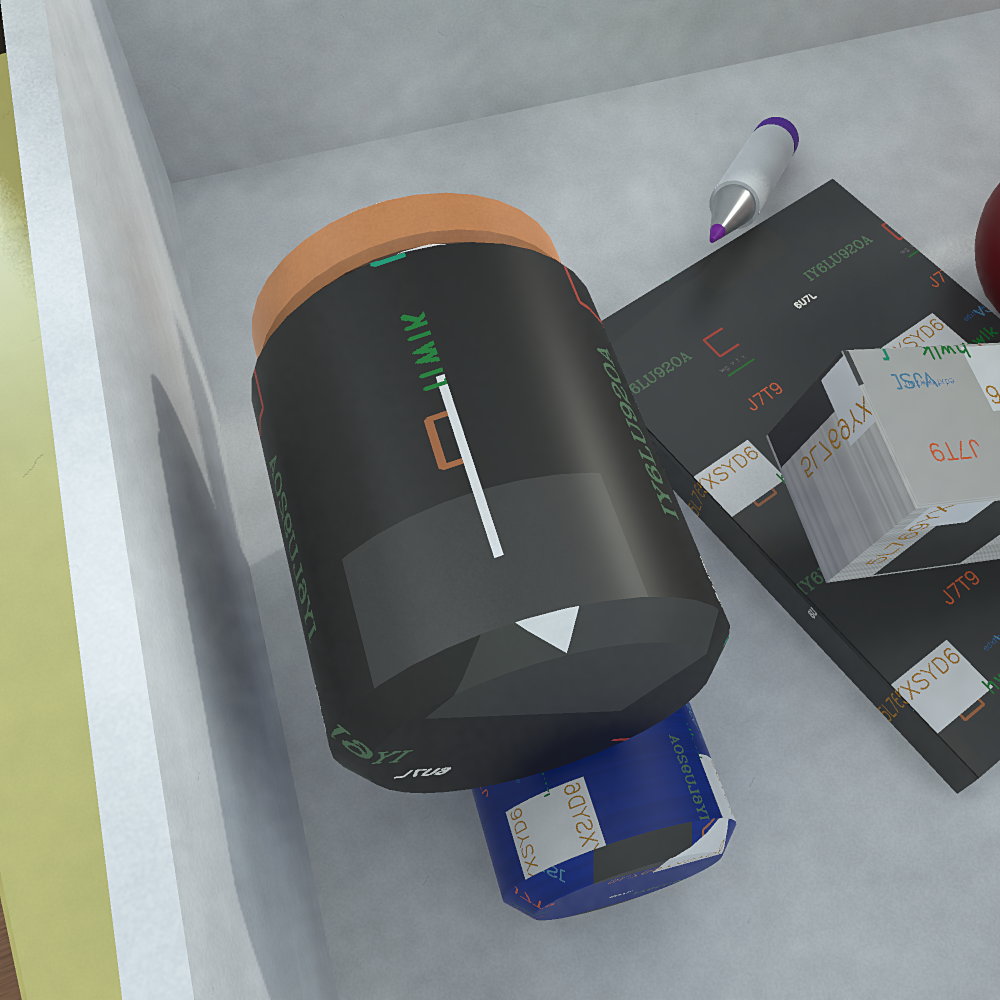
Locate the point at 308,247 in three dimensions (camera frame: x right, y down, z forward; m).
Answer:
(-0.041, -0.055, 0.244)

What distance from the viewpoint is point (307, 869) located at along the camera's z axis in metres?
0.300

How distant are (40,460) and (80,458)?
21.6 cm

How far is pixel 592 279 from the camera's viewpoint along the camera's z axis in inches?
16.15

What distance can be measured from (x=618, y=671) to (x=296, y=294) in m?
0.106

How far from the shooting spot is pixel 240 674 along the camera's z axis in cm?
26.7

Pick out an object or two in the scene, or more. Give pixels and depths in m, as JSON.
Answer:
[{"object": "jar", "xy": [470, 501], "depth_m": 0.203}]

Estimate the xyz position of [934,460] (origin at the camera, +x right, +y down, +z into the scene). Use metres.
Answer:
(0.103, -0.009, 0.268)

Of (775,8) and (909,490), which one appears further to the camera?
(775,8)

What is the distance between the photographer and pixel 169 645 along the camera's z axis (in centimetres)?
18.7

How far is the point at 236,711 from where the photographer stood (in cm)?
24.5

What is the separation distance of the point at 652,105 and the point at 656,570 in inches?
11.93

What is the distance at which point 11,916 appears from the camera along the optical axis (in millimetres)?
308

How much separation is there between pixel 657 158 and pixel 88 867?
1.046ft

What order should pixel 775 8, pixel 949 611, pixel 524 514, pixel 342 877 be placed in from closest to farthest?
pixel 524 514 → pixel 342 877 → pixel 949 611 → pixel 775 8

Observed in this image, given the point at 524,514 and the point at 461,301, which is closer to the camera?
the point at 524,514

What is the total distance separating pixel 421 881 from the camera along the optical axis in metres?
0.310

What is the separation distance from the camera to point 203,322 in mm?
401
